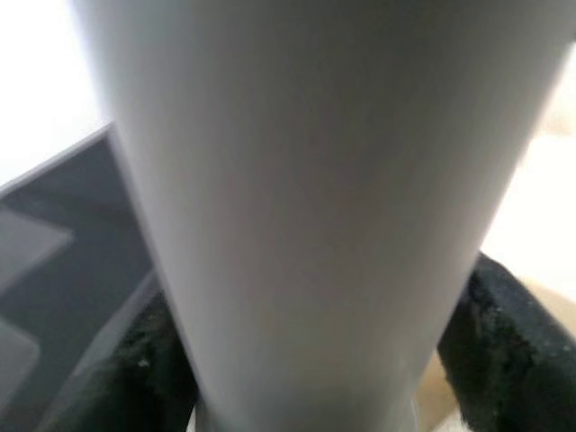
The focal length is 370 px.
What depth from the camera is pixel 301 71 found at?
0.130 feet

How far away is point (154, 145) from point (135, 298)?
0.101ft

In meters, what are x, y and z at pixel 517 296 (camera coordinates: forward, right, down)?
(0.062, 0.039, 0.014)

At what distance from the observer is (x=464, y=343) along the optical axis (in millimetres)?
66

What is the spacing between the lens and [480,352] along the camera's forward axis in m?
0.063

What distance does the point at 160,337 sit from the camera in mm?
60

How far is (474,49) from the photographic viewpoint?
0.038 metres

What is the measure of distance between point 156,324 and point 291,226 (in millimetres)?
31

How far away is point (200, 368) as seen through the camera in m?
0.065

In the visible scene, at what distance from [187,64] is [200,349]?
4.5 centimetres

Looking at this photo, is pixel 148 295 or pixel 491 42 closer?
pixel 491 42

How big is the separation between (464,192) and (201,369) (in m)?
0.052

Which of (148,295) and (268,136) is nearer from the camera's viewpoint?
(268,136)

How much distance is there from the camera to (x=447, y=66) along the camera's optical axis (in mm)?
39

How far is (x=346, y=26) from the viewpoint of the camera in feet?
0.120

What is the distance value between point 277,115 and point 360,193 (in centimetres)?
1.4

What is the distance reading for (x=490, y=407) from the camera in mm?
61

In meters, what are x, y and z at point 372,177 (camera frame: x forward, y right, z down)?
(0.044, 0.010, -0.004)

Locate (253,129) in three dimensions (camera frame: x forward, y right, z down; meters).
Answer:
(0.043, -0.004, -0.010)
